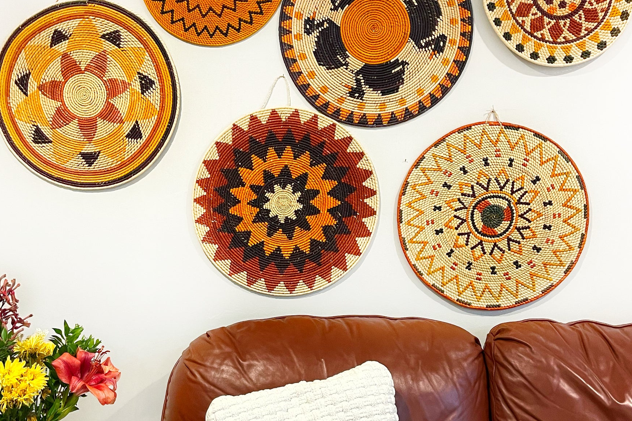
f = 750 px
the yellow and orange starburst basket at pixel (x=86, y=94) depth estimate (m) = 1.7
camera-to-couch back cushion at pixel (x=349, y=344) distance (m) = 1.6
the spot at pixel (x=381, y=298) camera range (m) = 1.8
